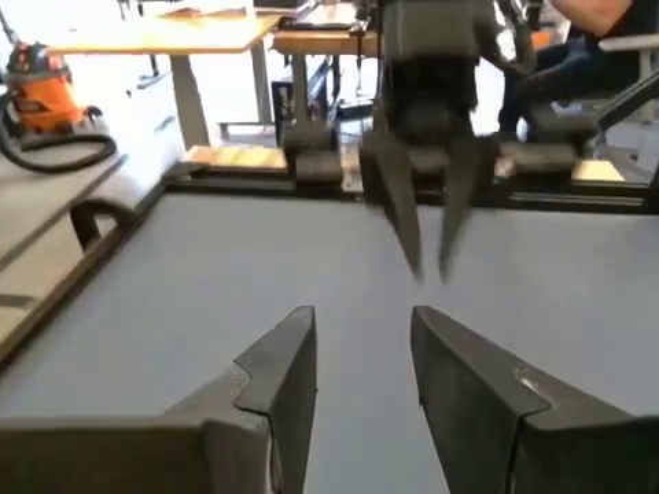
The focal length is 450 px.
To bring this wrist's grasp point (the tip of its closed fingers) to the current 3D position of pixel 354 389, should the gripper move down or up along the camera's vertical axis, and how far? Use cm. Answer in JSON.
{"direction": "down", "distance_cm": 11.0}

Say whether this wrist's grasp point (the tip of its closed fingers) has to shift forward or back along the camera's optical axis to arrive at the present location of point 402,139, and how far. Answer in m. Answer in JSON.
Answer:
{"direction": "forward", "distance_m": 0.164}

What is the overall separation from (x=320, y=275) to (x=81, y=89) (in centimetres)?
380.2

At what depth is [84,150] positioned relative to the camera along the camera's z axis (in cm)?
307.4

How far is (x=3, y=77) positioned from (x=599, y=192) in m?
3.932

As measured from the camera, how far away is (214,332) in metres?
0.473

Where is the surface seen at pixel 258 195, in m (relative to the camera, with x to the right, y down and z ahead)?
(-0.116, -0.084, 0.728)

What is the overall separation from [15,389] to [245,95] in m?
2.617

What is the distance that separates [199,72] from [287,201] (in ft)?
6.808

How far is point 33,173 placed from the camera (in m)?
2.798

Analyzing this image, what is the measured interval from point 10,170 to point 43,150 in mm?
312

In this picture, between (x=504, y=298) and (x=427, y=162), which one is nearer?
(x=427, y=162)

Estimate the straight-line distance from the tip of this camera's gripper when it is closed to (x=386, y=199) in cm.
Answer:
16.8

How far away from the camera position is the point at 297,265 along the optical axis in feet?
1.852

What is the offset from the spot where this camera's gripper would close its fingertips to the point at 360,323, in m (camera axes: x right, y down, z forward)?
(0.024, 0.061, 0.365)

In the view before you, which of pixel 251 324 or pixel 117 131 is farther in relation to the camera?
pixel 117 131

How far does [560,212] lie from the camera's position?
63.3cm

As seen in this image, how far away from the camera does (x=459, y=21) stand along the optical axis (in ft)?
0.793

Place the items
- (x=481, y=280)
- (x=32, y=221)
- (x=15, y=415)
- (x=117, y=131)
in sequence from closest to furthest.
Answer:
(x=15, y=415)
(x=481, y=280)
(x=32, y=221)
(x=117, y=131)

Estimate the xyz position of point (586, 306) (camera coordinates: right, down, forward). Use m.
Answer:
(0.275, 0.064, 0.477)

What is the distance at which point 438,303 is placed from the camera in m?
0.492

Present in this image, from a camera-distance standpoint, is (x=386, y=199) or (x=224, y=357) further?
(x=224, y=357)

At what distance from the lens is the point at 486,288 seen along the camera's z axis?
507mm

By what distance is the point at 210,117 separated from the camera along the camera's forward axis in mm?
2754

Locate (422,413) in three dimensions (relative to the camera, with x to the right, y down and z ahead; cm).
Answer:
(7.9, 14.4, 38.1)

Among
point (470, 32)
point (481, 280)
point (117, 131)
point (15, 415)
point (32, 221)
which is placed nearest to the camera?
point (470, 32)

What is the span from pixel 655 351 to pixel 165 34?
2.235 metres
